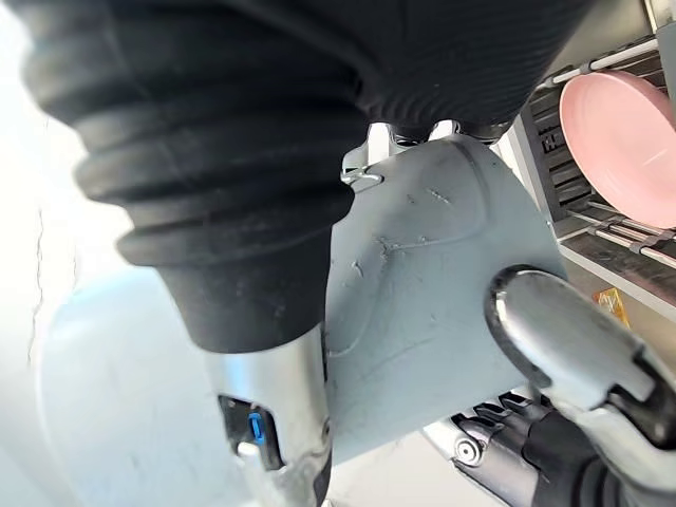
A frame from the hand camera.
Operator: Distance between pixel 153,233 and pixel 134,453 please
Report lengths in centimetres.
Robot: ~6.7 cm
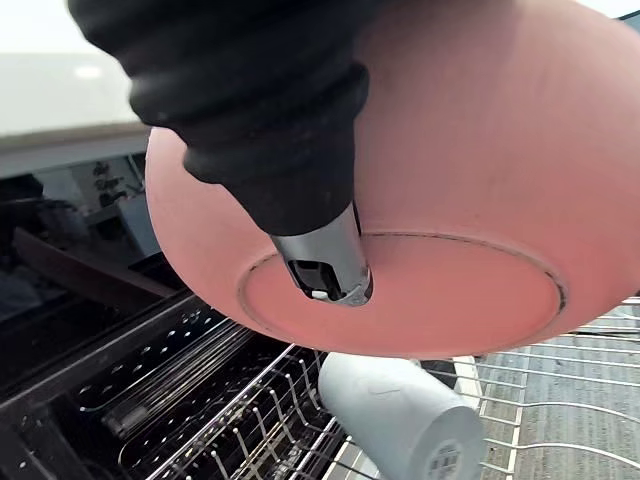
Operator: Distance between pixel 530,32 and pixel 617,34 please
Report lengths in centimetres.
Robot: ~3.0 cm
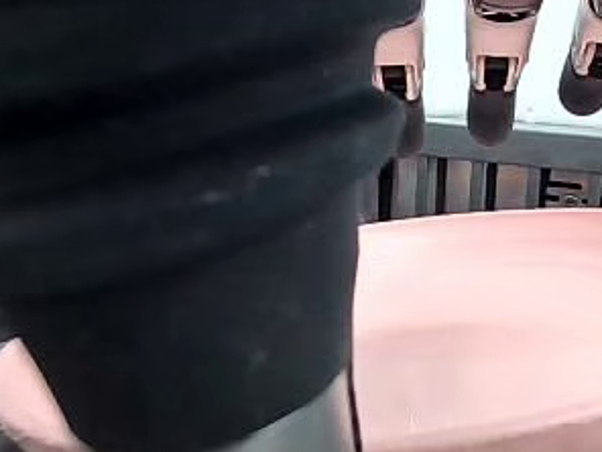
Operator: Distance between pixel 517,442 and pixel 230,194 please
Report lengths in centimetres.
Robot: ~5.7 cm
